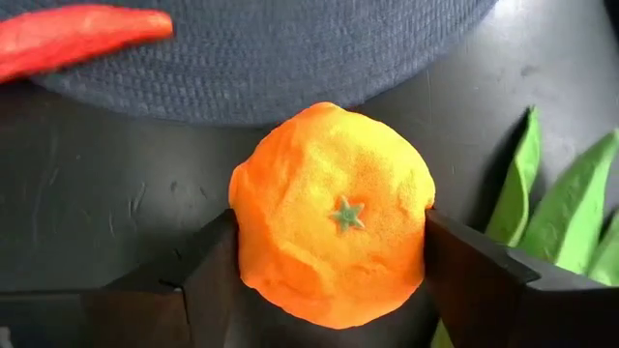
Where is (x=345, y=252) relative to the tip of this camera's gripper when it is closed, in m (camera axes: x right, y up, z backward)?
(0.000, -0.004, 0.021)

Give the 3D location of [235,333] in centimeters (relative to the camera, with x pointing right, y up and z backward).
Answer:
(-3.1, -7.0, -13.5)

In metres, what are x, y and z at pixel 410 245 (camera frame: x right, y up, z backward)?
(0.030, -0.021, -0.090)

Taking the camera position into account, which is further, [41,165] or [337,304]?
[41,165]

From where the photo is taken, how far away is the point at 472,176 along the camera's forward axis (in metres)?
0.16

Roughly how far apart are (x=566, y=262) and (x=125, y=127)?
0.20 meters

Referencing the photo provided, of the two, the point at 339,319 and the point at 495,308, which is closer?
the point at 495,308

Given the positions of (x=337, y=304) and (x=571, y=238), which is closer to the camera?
(x=337, y=304)

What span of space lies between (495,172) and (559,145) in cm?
4.4

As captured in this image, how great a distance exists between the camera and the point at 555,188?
14.3 cm

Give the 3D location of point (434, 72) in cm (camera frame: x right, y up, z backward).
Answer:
(6.7, 5.2, -16.5)

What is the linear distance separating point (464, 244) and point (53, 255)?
0.15 meters

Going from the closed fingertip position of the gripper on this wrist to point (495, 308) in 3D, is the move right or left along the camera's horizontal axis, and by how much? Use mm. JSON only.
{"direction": "right", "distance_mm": 30}

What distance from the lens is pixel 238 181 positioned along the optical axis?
0.323 feet

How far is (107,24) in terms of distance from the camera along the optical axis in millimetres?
132

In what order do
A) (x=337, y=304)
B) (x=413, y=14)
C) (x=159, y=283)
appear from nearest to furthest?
(x=159, y=283)
(x=337, y=304)
(x=413, y=14)

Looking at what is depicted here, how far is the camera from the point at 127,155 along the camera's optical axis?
0.14 meters

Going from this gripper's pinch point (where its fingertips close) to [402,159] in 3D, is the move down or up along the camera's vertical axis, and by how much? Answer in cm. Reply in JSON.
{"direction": "up", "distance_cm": 2.2}

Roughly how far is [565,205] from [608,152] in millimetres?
30

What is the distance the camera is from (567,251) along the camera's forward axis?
0.13 metres

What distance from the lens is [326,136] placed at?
0.09 m

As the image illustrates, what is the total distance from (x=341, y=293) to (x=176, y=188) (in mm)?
89

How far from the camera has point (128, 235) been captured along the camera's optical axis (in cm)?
13.3

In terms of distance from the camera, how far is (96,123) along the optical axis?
0.447 ft

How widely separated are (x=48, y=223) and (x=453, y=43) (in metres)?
0.21

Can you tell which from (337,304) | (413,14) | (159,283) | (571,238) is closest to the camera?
(159,283)

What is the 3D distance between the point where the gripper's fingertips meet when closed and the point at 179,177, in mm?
76
